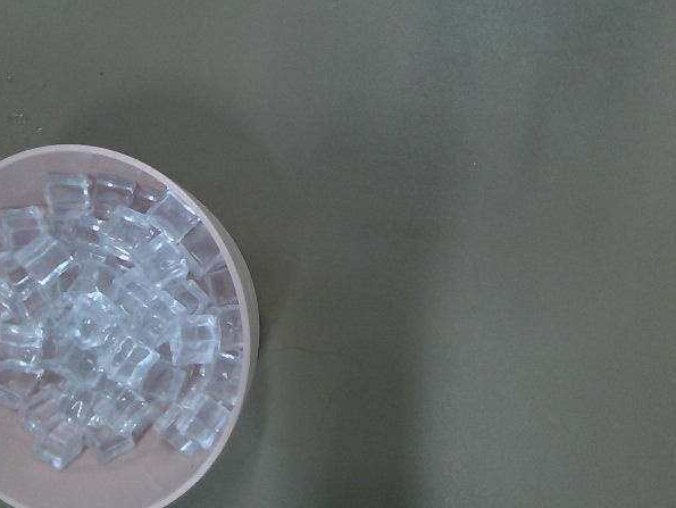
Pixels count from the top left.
> What distance is pixel column 656, row 392 from the camera at? In cm, please.
31.4 cm.
> how far away is pixel column 393, row 280 from pixel column 650, row 402
In cm, please.
16.9 cm.
> I'm checking: pixel column 393, row 280 further than 20 cm from the camera?
Yep.
> Camera distance of pixel column 46, row 266? In cm, please.
31.2 cm.
